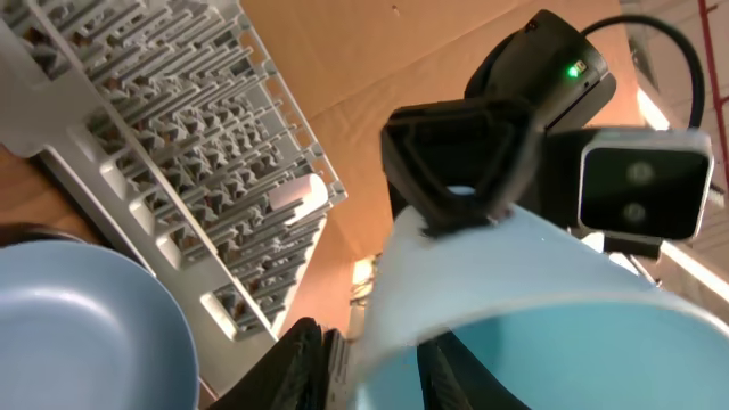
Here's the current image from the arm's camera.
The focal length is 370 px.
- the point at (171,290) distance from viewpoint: 36.1 centimetres
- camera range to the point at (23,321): 27.1 centimetres
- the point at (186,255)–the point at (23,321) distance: 12.3 centimetres
